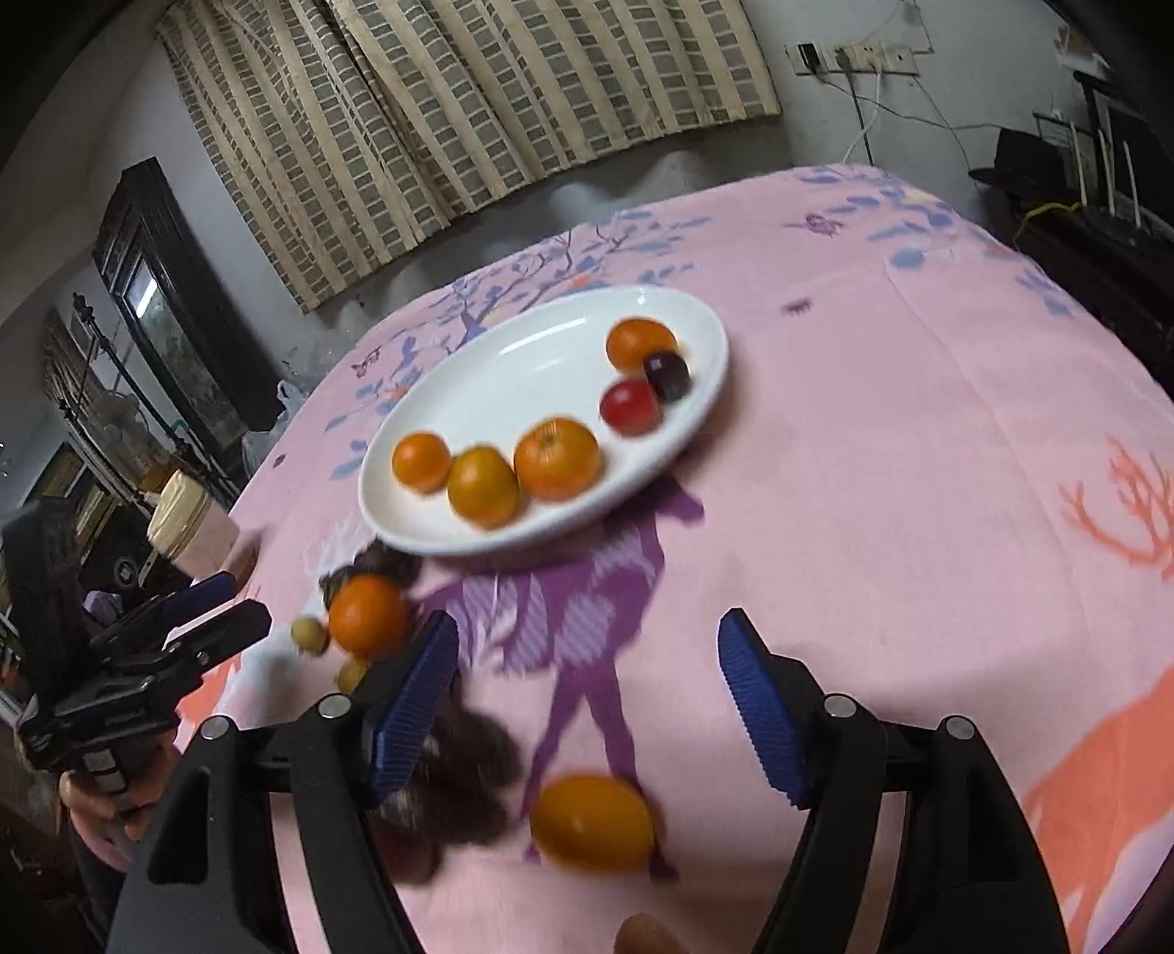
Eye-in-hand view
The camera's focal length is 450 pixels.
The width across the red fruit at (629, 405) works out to 0.030 m.
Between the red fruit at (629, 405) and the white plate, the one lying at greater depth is the white plate.
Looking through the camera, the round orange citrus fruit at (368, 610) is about 0.203 m away.
